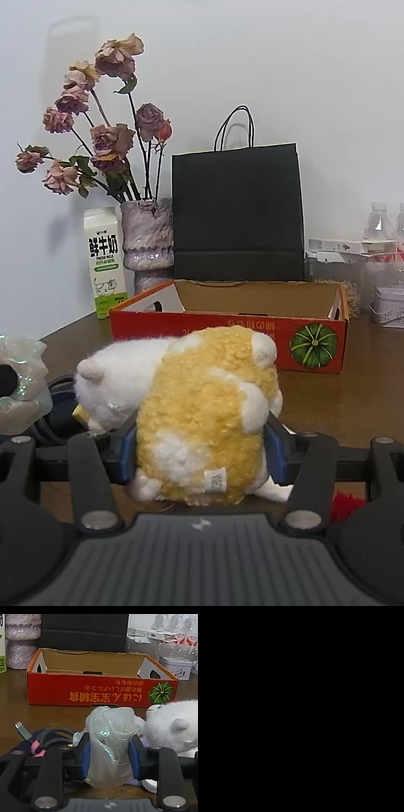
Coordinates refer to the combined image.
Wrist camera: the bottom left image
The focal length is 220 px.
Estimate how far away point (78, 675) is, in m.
0.425
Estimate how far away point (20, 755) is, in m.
0.092
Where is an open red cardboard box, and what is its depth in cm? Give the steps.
Position in the image: (100, 691)
Opposite edges: (26, 676), (178, 682)
Size in pixels = sqrt((178 - 26)^2 + (682 - 676)^2) = 152 px
True size ≈ 32.2 cm
Depth = focal length * true size / size in pixels = 220 * 32.2 / 152 = 46.6 cm
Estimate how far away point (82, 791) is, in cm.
24.4
